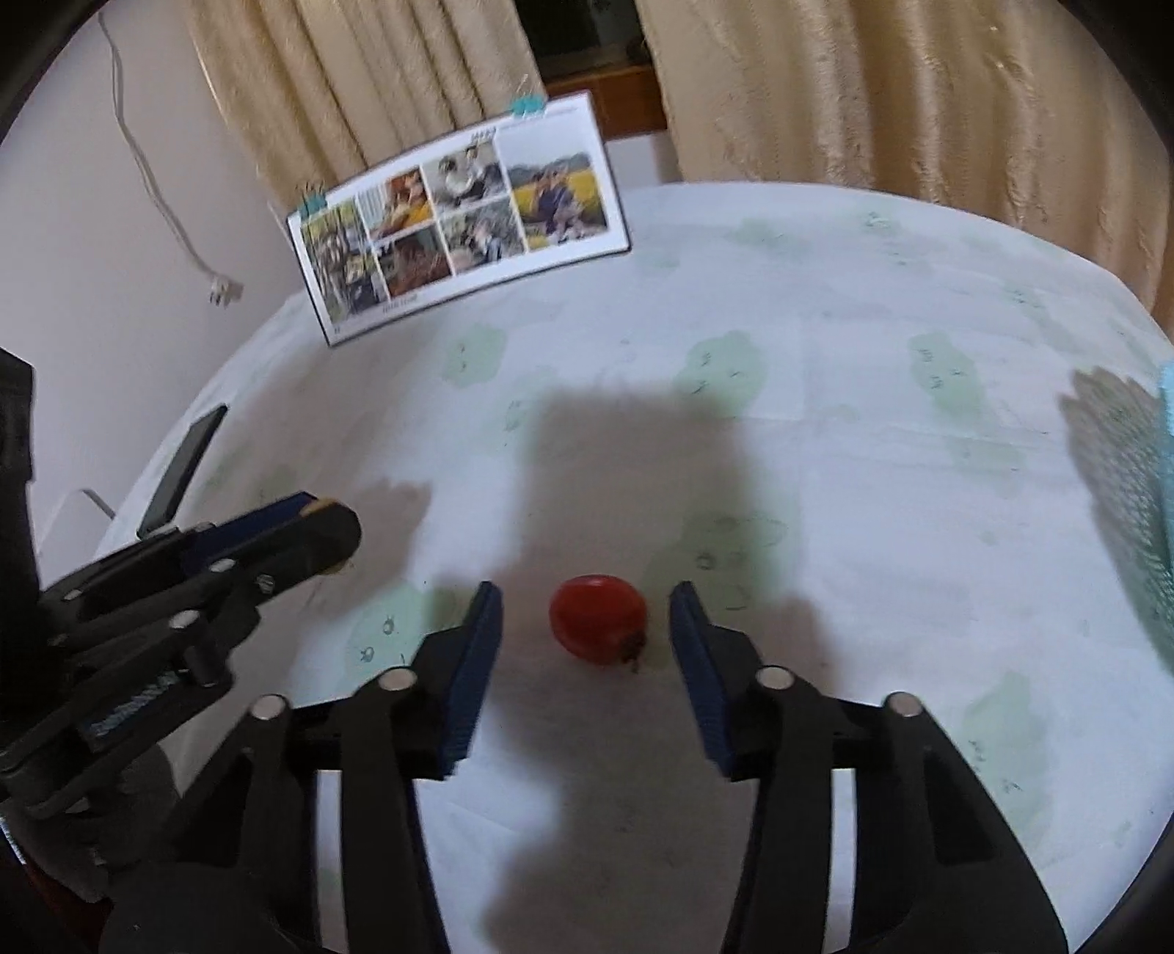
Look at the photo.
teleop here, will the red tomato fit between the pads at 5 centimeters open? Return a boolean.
True
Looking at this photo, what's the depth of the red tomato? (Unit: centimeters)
12.0
